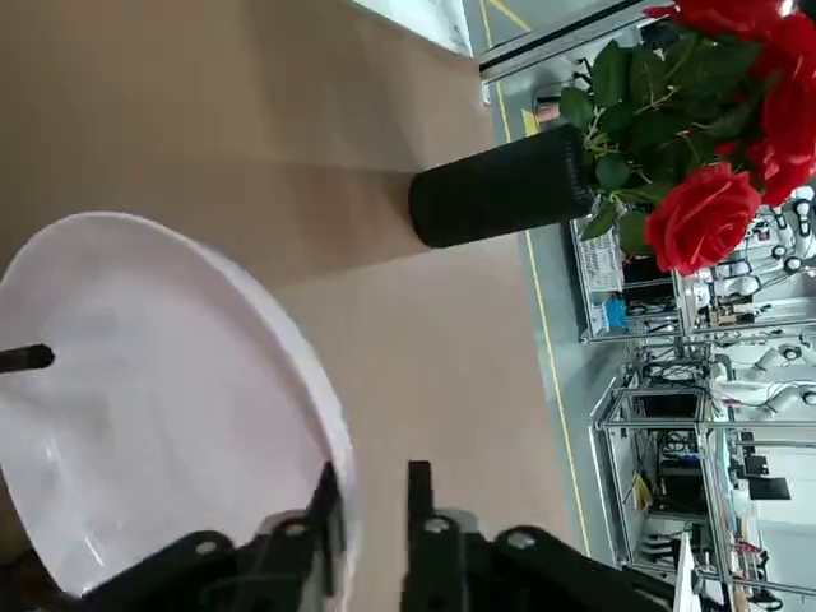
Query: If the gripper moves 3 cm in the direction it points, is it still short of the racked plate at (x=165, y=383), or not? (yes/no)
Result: no
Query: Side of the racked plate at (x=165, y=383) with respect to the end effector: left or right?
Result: left
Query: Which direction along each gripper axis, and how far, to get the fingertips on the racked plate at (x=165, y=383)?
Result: 7.6 cm to the left / 2.7 cm up / 1.7 cm forward
